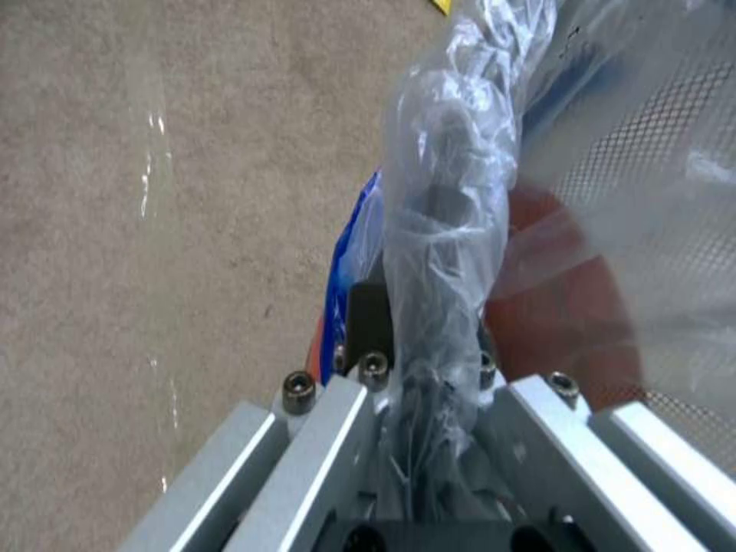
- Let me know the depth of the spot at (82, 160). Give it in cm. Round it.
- The spot at (82, 160) is at a depth of 42 cm.
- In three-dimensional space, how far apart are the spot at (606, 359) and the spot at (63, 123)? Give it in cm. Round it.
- The spot at (63, 123) lies at a distance from the spot at (606, 359) of about 55 cm.
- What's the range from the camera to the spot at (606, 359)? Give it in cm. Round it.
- From the viewpoint of this photo, the spot at (606, 359) is 21 cm away.
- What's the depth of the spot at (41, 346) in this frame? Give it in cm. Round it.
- Measured from the camera, the spot at (41, 346) is 36 cm away.
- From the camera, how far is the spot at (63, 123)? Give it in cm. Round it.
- Seen from the camera, the spot at (63, 123) lies at a depth of 42 cm.
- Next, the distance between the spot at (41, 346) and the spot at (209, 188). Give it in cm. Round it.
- The real-world distance between the spot at (41, 346) and the spot at (209, 188) is approximately 21 cm.
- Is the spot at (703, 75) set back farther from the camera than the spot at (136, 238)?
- Nope
